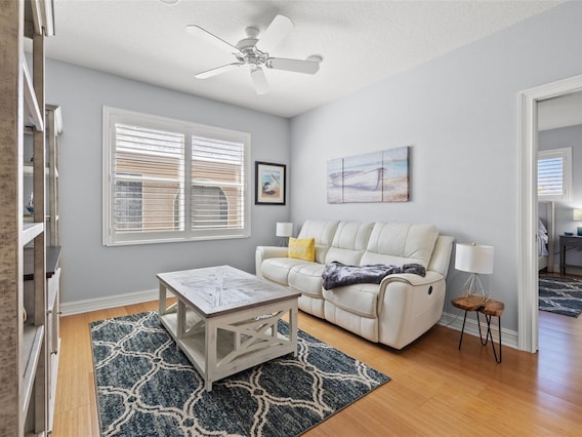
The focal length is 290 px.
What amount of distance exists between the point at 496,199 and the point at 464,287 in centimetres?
88

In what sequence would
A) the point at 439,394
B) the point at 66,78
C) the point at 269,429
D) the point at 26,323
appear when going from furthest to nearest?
the point at 66,78 > the point at 439,394 > the point at 269,429 > the point at 26,323

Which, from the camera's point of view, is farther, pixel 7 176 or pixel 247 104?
pixel 247 104

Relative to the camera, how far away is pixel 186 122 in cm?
390

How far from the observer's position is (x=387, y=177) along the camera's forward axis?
349cm

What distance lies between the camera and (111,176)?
3.40m

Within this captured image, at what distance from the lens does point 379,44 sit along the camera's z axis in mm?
2779

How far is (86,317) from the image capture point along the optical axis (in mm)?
3045

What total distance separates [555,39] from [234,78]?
3.01 m

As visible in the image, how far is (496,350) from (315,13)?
3139 millimetres

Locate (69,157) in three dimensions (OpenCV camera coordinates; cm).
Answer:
(-242, -67, 315)

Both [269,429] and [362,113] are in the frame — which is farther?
[362,113]

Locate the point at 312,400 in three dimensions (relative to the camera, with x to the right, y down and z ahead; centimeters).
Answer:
(13, 111, 178)

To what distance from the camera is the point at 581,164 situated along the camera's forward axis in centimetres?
521

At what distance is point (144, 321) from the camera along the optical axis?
293 centimetres

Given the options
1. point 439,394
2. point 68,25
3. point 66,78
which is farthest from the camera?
point 66,78

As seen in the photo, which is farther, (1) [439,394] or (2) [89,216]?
(2) [89,216]

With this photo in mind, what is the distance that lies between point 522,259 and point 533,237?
197mm

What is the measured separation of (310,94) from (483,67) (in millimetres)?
2016

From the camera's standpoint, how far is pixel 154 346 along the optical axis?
2.42 metres

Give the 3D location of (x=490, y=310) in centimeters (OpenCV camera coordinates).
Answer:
(154, 71, 227)

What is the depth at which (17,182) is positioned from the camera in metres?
0.56

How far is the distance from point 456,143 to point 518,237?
1045 millimetres
